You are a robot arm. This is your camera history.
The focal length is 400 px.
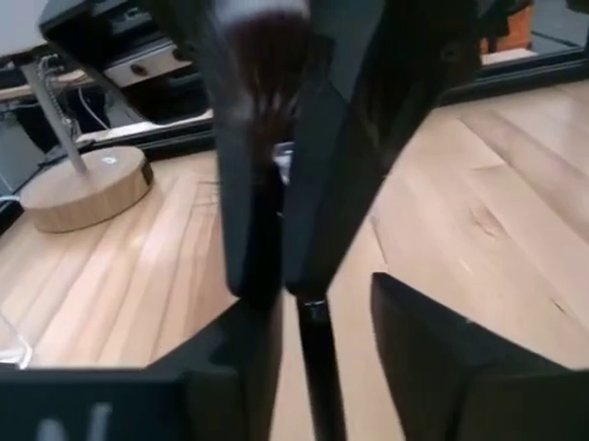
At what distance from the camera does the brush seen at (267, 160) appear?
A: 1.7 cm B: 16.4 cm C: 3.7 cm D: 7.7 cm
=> D
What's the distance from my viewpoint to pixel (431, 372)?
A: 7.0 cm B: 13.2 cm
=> A
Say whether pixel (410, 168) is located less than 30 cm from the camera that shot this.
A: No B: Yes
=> A
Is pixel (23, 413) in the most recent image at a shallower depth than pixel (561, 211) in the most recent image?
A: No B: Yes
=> B
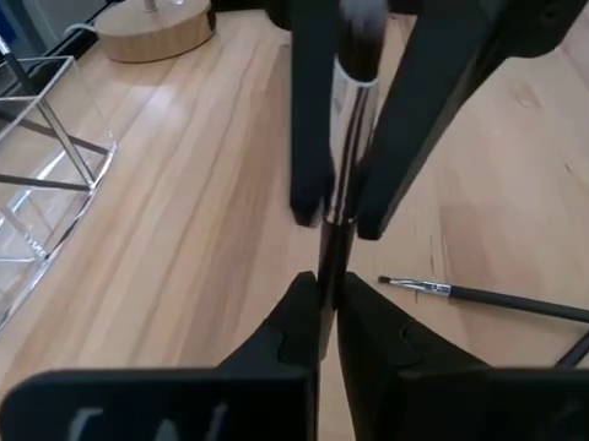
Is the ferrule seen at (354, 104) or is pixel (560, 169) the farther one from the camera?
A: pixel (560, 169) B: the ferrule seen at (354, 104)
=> A
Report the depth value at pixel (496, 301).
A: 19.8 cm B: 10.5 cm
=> A
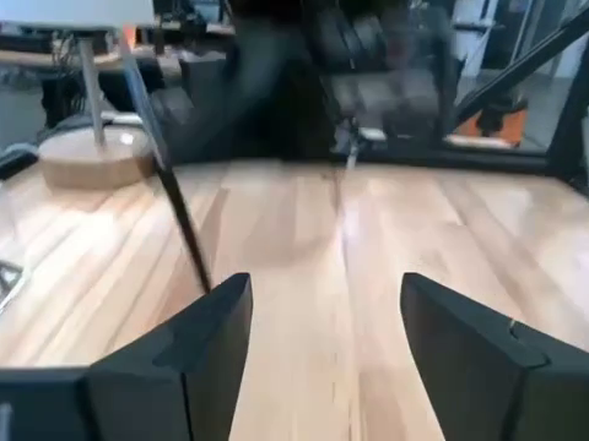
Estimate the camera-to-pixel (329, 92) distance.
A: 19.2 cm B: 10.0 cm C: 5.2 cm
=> A
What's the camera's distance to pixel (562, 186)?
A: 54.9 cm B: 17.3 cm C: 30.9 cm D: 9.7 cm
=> A
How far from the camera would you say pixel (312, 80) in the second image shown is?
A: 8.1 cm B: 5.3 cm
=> A
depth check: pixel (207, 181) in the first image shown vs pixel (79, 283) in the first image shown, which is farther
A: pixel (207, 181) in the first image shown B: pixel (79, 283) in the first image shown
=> A
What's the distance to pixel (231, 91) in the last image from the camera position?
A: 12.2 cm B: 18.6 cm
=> B
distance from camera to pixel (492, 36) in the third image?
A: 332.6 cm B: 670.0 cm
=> A
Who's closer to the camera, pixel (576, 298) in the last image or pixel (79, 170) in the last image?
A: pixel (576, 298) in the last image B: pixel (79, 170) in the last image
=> A
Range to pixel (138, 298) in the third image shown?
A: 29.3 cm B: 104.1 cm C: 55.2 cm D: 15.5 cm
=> A
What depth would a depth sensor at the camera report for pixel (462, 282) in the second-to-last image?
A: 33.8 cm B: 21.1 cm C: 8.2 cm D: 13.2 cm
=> B
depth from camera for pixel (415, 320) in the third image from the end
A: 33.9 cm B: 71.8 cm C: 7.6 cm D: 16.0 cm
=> C
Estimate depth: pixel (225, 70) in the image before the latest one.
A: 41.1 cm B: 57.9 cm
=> A
